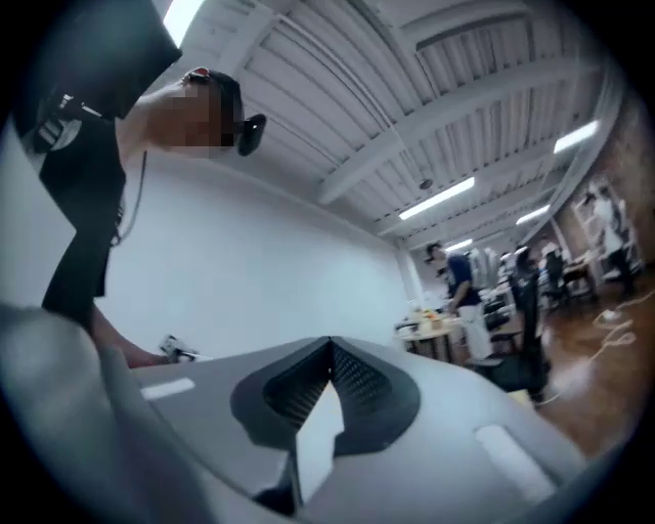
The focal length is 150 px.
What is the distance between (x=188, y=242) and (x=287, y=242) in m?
0.966

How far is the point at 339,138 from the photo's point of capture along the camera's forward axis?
154.3 centimetres

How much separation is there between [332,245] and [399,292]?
88.66 inches

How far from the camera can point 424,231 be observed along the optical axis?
398.4 centimetres

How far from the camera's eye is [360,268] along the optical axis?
2582 millimetres

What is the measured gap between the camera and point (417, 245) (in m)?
4.137

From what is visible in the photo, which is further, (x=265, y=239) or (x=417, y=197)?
(x=417, y=197)

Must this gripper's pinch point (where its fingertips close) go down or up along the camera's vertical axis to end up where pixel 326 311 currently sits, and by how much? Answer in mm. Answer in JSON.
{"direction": "down", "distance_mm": 527}

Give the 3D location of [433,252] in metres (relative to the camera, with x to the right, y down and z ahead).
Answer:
(1.226, -0.117, 1.617)

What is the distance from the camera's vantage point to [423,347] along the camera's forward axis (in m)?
2.914

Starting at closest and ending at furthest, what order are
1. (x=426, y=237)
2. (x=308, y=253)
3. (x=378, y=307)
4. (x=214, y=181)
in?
(x=214, y=181) → (x=308, y=253) → (x=378, y=307) → (x=426, y=237)

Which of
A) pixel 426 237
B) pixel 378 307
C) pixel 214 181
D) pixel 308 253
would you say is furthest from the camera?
pixel 426 237

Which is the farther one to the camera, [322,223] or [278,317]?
[322,223]

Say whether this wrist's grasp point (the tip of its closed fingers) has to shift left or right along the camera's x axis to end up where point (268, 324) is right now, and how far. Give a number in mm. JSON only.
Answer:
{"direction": "left", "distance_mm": 523}

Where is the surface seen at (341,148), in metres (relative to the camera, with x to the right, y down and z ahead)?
(0.152, -1.418, 1.678)

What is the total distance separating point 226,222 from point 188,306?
0.784m

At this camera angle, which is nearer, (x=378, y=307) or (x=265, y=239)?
(x=265, y=239)

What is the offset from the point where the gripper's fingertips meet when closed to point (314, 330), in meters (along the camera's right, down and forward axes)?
(-0.146, 0.670, 1.458)

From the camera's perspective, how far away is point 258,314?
3.987 ft

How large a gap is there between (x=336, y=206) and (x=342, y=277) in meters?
1.211

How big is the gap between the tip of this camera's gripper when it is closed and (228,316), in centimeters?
125.6

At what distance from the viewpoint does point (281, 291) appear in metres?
1.452

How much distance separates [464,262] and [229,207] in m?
2.390

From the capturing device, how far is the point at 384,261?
3394mm

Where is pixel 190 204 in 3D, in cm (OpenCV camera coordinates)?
(-118.8, -50.0, 102.0)

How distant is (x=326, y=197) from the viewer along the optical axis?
2066mm

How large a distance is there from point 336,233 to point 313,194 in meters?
0.688
